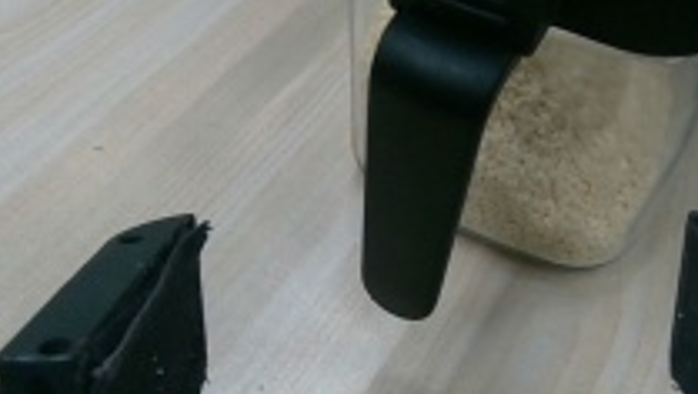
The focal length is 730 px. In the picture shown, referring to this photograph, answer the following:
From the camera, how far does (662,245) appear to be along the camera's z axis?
171 millimetres

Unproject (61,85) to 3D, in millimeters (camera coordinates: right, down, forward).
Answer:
(-80, -31, 207)

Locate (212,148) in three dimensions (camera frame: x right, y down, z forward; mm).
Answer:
(-36, -13, 192)

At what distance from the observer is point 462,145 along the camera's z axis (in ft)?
0.35

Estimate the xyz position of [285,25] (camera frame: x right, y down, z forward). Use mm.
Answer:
(-19, -52, 222)

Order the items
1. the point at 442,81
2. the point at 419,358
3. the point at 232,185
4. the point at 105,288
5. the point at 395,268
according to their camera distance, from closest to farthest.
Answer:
the point at 105,288
the point at 442,81
the point at 395,268
the point at 419,358
the point at 232,185

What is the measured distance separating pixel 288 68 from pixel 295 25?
0.02 metres

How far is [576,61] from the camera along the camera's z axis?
0.12 meters

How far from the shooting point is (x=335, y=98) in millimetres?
203

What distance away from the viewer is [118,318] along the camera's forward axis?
75 mm

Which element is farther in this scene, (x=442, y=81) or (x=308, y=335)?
(x=308, y=335)

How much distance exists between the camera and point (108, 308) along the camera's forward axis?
74mm

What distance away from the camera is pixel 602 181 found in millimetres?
141

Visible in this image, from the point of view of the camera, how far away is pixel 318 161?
0.618ft

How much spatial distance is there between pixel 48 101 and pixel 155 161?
39mm

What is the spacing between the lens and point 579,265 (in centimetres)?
16.1

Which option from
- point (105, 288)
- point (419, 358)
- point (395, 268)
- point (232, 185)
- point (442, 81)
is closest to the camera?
point (105, 288)

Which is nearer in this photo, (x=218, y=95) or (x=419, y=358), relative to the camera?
(x=419, y=358)

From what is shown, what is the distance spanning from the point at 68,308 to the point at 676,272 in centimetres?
14.0

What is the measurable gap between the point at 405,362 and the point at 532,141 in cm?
5.4

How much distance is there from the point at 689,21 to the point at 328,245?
9.5 centimetres

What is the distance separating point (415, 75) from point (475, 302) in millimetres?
74

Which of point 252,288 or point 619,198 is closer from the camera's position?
point 619,198
